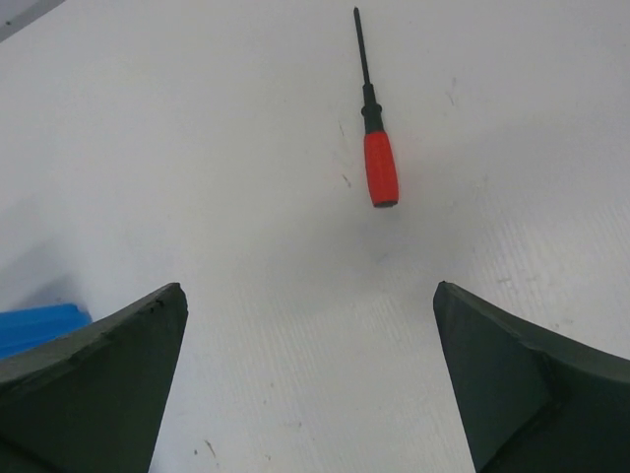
Query: Which has the larger depth value, the spot at [167, 168] or the spot at [402, 336]?
Result: spot at [167, 168]
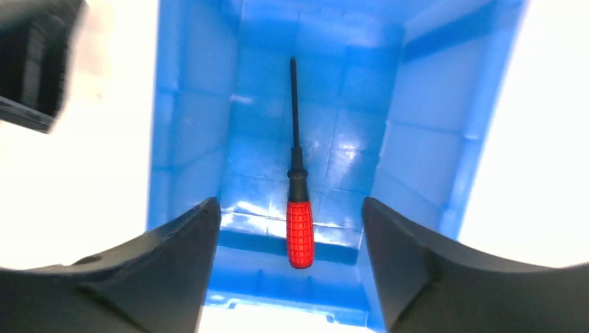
Query: Which has the larger depth value, the spot at [85, 195] or the spot at [454, 311]?
Result: spot at [85, 195]
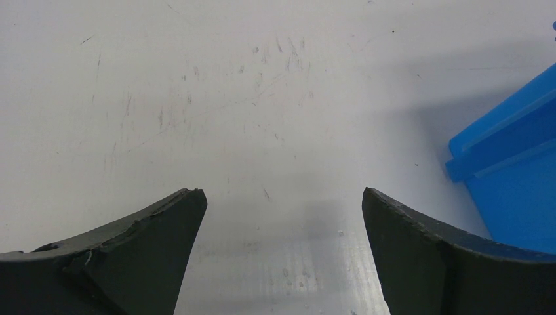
Query: Which has the larger depth value, the spot at [156, 239] or the spot at [95, 85]?
Result: spot at [95, 85]
